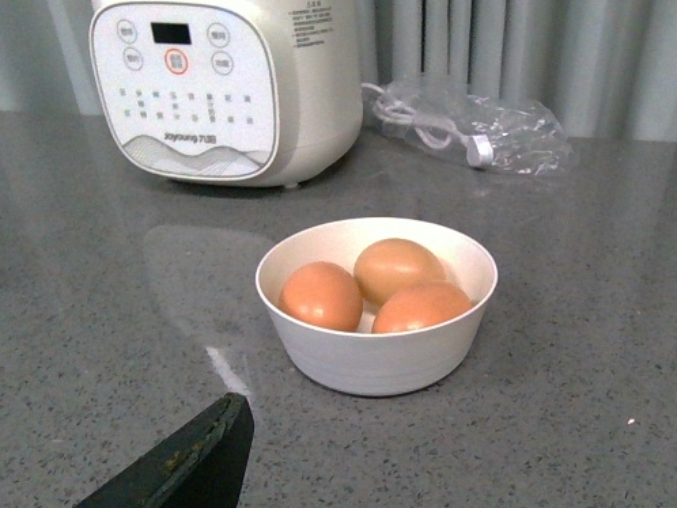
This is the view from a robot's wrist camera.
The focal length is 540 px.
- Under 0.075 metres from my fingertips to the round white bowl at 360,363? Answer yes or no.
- No
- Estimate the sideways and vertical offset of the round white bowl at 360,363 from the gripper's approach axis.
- 0.033 metres left, then 0.074 metres down
